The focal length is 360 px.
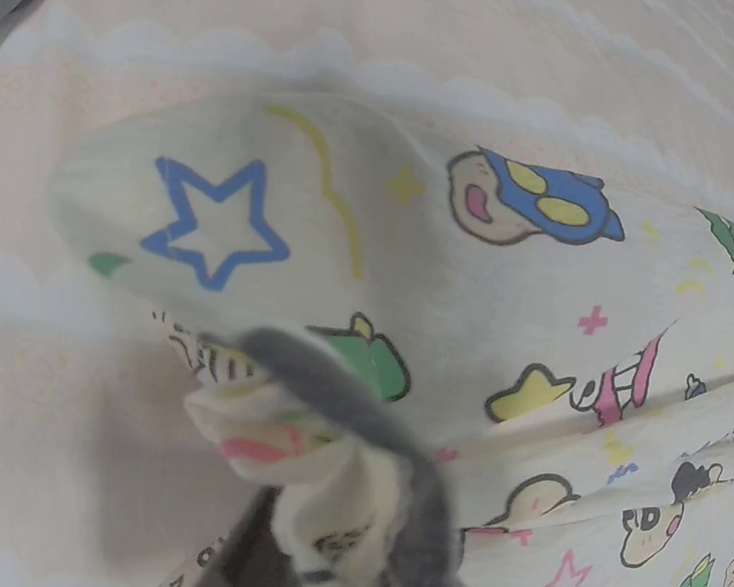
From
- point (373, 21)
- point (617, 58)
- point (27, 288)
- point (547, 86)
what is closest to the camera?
point (27, 288)

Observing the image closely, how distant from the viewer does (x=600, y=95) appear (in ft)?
0.431

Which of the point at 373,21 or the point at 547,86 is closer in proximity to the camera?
the point at 373,21

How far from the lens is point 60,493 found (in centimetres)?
6.3

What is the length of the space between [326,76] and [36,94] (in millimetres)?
85

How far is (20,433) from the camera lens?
0.061 m

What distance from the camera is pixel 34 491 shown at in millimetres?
61

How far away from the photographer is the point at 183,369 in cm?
7.6

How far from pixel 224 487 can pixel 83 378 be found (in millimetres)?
41

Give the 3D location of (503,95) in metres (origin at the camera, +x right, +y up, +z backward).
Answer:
(0.049, 0.067, -0.112)

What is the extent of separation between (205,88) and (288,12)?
0.039 meters

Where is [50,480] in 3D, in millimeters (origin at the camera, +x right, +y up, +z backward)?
(-73, -47, -62)

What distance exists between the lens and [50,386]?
2.57 inches

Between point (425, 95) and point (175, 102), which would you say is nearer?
point (175, 102)

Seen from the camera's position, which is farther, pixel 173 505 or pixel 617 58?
pixel 617 58

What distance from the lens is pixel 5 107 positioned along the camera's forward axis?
0.210ft

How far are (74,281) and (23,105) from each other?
0.056 metres

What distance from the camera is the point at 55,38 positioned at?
0.069 m

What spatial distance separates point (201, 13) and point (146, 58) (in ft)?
0.076

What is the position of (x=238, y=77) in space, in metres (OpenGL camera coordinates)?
(-0.034, 0.059, -0.085)

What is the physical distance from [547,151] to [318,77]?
0.081 meters

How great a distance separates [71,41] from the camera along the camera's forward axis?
70 millimetres

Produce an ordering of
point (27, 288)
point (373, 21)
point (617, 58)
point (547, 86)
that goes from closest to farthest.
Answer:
point (27, 288)
point (373, 21)
point (547, 86)
point (617, 58)
